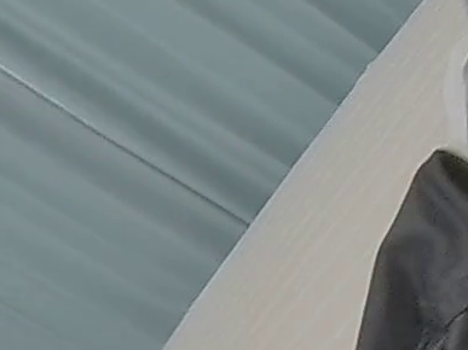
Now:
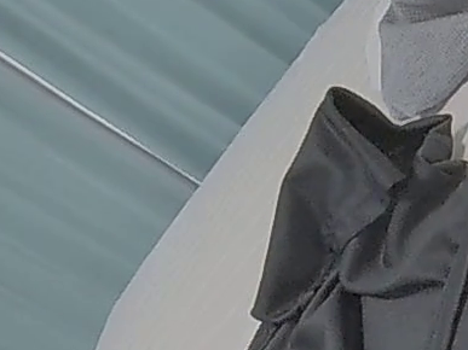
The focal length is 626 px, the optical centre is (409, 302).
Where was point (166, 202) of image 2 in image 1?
[216, 243]
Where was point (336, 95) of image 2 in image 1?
[444, 160]
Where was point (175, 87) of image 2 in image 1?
[223, 127]
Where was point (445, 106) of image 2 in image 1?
out of view
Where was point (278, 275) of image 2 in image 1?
out of view
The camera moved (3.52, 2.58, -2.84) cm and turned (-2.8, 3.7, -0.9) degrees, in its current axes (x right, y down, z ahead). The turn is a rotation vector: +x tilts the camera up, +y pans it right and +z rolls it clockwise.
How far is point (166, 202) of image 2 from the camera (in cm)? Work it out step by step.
Match in image 1: (216, 243)
Lens distortion: too large to triangulate
Depth ≈ 172.3 cm
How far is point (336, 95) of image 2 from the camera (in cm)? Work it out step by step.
Match in image 1: (444, 160)
Lens distortion: too large to triangulate
Depth ≈ 31.4 cm
